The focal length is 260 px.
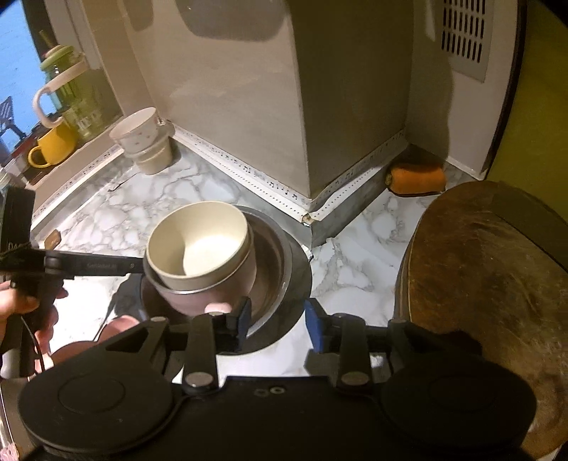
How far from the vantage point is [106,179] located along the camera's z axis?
529 millimetres

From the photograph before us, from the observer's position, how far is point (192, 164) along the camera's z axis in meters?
0.511

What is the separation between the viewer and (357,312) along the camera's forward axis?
28.6 centimetres

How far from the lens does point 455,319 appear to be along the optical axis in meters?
0.201

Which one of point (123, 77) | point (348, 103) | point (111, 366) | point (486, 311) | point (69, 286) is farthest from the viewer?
point (123, 77)

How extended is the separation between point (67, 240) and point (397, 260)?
63.2 cm

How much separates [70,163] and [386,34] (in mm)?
645

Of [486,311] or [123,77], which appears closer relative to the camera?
[486,311]

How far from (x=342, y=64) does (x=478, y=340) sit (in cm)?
29.1

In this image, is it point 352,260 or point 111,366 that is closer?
point 111,366

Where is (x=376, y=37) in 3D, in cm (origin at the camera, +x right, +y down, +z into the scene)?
(10.7, -22.0, 21.1)

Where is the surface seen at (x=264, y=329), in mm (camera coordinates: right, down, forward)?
(-15, 102, 289)

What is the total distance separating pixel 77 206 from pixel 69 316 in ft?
0.988

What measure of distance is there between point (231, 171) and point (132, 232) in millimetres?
212

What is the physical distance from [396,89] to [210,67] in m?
0.245

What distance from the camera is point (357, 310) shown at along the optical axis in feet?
0.942

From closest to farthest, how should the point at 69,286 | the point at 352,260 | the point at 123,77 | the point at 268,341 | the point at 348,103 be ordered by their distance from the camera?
the point at 348,103 → the point at 268,341 → the point at 352,260 → the point at 69,286 → the point at 123,77

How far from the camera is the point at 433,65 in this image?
10.21 inches

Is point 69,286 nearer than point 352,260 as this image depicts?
No

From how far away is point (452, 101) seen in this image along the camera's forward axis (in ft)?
0.912

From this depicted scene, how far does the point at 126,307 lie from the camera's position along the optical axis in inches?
12.96

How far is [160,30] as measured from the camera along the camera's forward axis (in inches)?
11.04

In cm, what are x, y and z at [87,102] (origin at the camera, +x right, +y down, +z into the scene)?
(-42.0, -30.2, 41.5)
